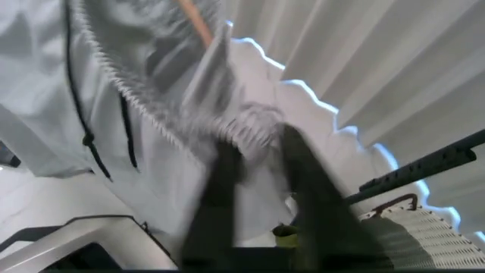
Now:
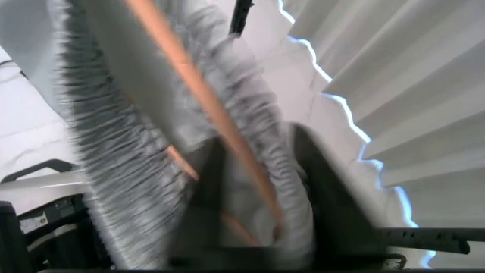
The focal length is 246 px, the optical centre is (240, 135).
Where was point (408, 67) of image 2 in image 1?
[350, 31]
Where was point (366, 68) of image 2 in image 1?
[313, 45]
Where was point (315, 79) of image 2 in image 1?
[270, 70]
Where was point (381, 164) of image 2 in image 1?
[355, 128]
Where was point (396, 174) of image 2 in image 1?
[372, 132]
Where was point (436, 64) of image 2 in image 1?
[372, 21]
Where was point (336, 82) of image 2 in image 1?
[289, 67]
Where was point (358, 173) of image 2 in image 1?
[338, 143]
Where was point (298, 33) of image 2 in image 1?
[240, 32]
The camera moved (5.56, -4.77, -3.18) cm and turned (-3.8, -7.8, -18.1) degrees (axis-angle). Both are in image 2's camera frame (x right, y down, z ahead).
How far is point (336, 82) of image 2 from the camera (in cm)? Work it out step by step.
Match in image 1: (289, 67)
Lens distortion: small
Corrected for the turn = (289, 67) rotated by (3.8, 7.8, 18.1) degrees = (349, 71)
Disparity in x = 349 - 336 = 13 px
Pixels from centre = 349 - 240 = 109 px
Depth = (focal length × move right - pixels from centre × move ahead) / disparity = (246 × 5.56 - 109 × (-3.18)) / 13 = (1367.76 - (-346.62)) / 13 = 1714.38 / 13 = 131.9 cm
